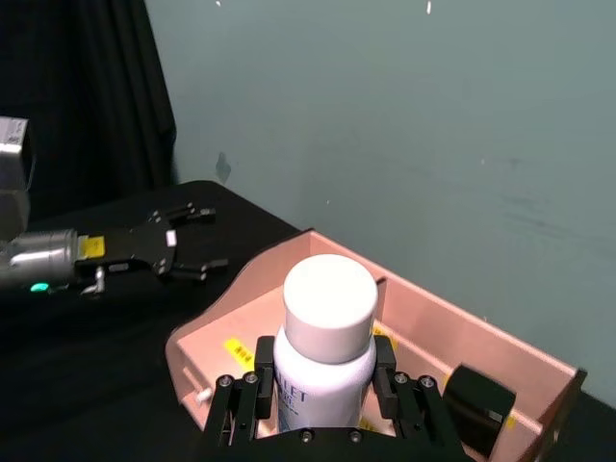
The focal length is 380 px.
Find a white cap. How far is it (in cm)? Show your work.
Location: (330, 295)
Opposite edges: (330, 254), (330, 363)
Span in the image = 363 − 254 = 109 px
Real span ≈ 3.9 cm
Depth = focal length × real span ÷ span in the image = 380 × 3.9 ÷ 109 = 13.6 cm
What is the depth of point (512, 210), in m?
0.414
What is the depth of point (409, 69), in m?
0.451
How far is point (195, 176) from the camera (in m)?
0.997
